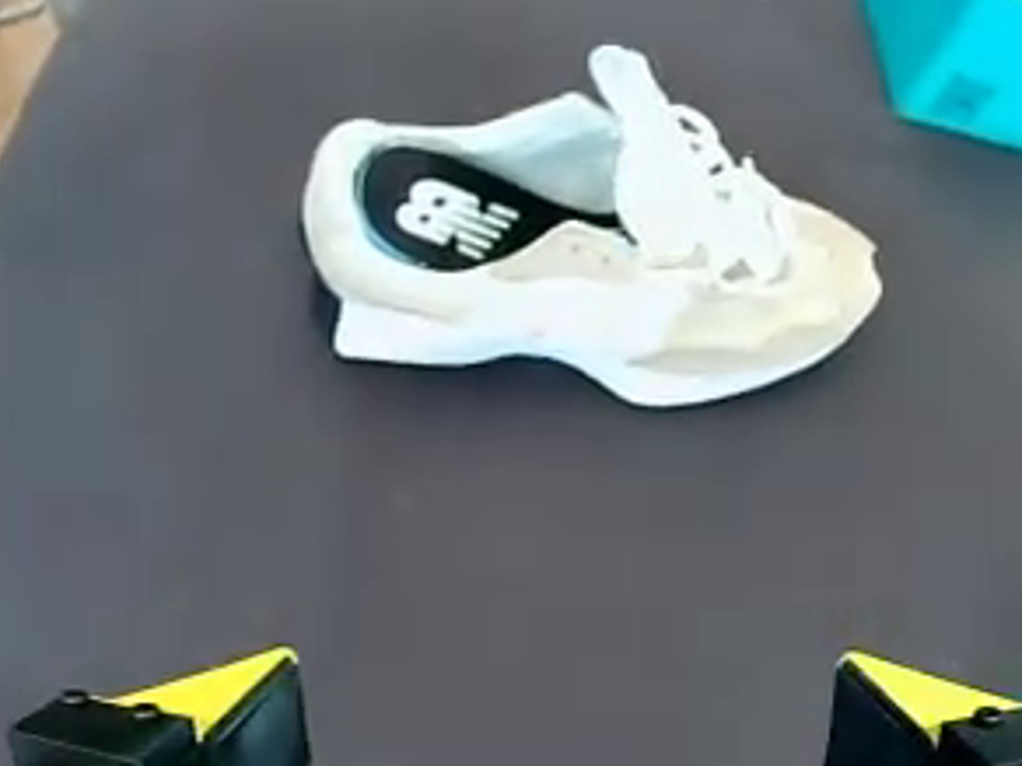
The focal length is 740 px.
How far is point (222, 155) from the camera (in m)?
0.41
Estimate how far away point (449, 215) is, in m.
0.32
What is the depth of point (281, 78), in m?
0.43
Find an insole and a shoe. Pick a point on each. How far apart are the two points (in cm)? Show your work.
Insole: pixel (439, 211), depth ≈ 31.3 cm
Shoe: pixel (586, 236), depth ≈ 27.9 cm
Difference in the image plane ≈ 6.7 cm
Depth difference = 31.3 − 27.9 = 3.4 cm
Straight-line distance = √(difference in the image plane² + depth difference²) = √(6.7² + 3.4²) = 7.5 cm
